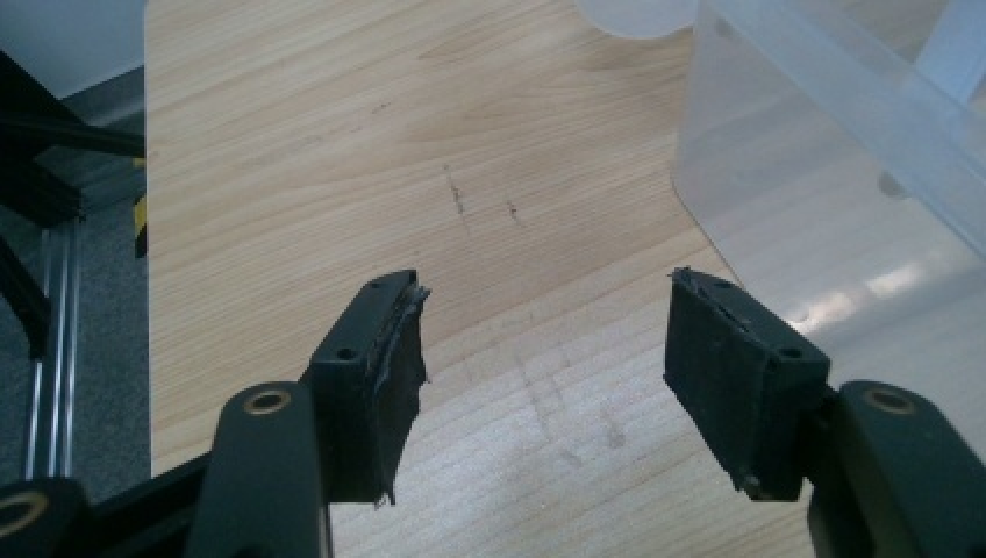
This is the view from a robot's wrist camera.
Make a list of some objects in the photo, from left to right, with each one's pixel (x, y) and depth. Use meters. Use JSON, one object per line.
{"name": "black metal frame", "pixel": [29, 189], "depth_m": 1.038}
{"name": "black metal frame", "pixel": [124, 147], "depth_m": 1.073}
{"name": "black metal frame", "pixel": [284, 452], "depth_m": 0.073}
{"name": "clear plastic container", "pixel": [840, 184], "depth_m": 0.121}

